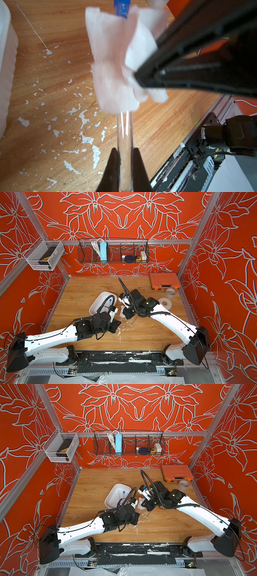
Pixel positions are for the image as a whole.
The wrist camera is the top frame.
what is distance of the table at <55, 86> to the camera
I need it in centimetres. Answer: approximately 22.1 cm
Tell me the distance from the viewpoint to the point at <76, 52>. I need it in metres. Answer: approximately 0.259 m
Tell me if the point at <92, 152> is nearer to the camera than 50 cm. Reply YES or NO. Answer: YES
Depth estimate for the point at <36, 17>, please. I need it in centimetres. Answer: approximately 24.3 cm
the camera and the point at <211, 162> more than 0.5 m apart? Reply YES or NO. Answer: NO
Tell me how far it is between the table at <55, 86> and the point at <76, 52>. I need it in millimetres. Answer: approximately 93 mm
